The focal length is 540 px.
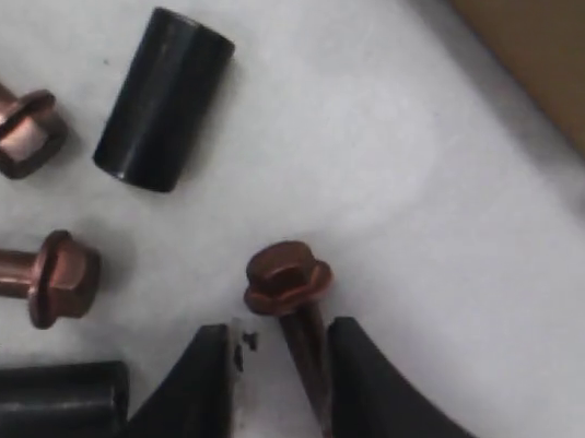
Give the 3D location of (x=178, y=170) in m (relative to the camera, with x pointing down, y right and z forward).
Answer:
(-0.011, -0.025, 0.117)

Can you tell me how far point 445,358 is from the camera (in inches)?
5.85

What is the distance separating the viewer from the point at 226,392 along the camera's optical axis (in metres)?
0.11

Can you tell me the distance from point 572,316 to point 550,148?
4.8cm

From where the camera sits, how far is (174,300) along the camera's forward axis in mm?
133

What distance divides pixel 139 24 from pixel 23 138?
1.37 inches

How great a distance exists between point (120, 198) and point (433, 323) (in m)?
0.09

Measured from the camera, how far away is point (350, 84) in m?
0.13

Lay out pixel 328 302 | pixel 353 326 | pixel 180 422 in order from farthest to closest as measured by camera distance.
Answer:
1. pixel 328 302
2. pixel 353 326
3. pixel 180 422

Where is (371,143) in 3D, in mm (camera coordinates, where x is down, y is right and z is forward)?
(-18, 19, 130)

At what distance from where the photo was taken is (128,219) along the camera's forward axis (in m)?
0.13

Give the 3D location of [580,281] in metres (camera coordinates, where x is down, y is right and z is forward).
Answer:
(0.017, 0.077, 0.149)

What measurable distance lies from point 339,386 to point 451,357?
0.06 meters

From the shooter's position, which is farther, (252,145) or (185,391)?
(252,145)

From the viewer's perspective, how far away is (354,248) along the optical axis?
137 millimetres

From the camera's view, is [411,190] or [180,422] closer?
[180,422]

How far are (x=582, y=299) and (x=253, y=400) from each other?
93 mm

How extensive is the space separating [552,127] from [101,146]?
0.356 feet

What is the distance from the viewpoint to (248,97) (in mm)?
123

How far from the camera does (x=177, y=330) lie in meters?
0.14

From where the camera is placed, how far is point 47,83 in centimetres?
11.6

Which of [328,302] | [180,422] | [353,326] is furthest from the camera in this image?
[328,302]
